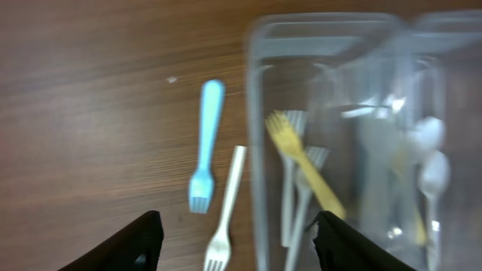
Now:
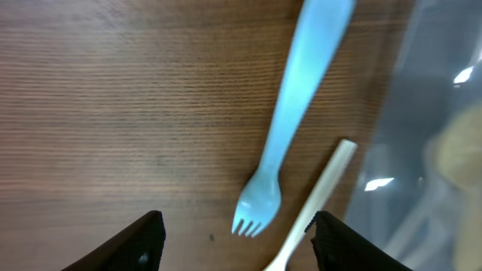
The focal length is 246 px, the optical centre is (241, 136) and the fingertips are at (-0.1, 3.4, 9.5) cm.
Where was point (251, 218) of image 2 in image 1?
[200, 200]
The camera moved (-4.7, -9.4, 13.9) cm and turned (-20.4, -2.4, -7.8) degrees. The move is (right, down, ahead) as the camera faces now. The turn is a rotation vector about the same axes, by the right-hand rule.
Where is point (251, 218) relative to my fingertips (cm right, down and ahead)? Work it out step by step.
In image 1: (200, 200)
Lens distortion: small
Corrected for the turn = (200, 200) rotated by (20.4, 2.4, 7.8) degrees = (209, 106)
Shift in y = 106 - 218 = -112 px
Pixels from centre = 106 - 136 = -30 px
Depth = (focal length · move down - pixels from centre · move ahead) / shift = (246 · (-9.4) - (-30) · 13.9) / (-112) = (-2312.4 - (-417)) / (-112) = -1895.4 / (-112) = 16.9 cm
Right of the camera = (x - centre x) · depth / focal length = (251 - 241) · 16.9 / 246 = 0.7 cm
Down from the camera = (y - centre y) · depth / focal length = (218 - 136) · 16.9 / 246 = 5.6 cm
From the fingertips = (right, down, depth) - fingertips = (0.7, 5.6, 16.9) - (-0.1, 3.4, 9.5) = (0.8, 2.2, 7.4) cm
Between the fingers? no
